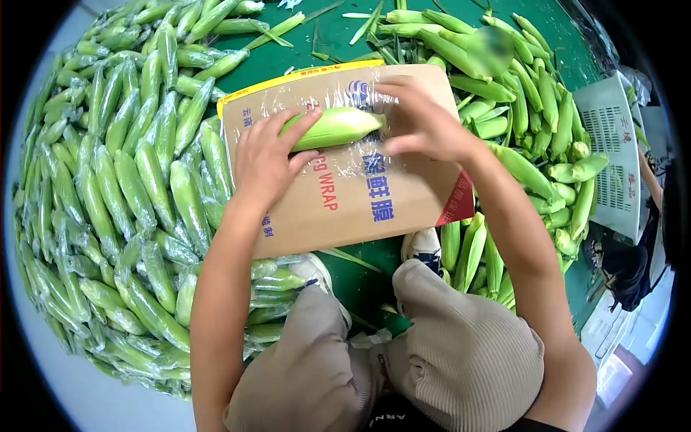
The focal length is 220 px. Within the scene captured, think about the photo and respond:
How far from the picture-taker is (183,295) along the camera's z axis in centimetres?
32.4

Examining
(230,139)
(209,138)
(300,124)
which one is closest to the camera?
(300,124)

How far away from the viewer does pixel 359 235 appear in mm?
374

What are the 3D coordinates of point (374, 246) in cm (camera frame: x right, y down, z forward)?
(8.6, 8.1, 59.5)

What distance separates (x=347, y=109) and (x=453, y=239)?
0.407 m

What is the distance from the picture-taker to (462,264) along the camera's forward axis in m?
0.504

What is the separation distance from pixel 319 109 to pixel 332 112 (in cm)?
1.9

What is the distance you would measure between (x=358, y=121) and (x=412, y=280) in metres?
0.270

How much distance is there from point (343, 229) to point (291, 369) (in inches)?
9.25

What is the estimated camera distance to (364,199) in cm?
36.0

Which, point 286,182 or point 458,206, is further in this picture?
point 458,206

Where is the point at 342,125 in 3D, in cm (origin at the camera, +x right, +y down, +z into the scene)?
(-0.1, -12.8, 29.6)

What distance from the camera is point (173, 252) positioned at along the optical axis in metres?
0.372

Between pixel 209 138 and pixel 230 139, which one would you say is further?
pixel 209 138

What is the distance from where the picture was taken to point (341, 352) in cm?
29.5

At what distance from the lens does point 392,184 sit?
0.356 metres

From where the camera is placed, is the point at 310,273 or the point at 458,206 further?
the point at 310,273

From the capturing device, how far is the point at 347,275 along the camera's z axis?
0.596 m

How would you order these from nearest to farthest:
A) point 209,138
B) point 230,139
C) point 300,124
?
point 300,124
point 230,139
point 209,138

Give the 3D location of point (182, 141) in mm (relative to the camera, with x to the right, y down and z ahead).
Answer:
(-397, -184, 418)

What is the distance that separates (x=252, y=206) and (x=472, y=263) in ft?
1.680

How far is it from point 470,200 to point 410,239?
0.213 metres

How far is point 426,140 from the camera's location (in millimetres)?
261
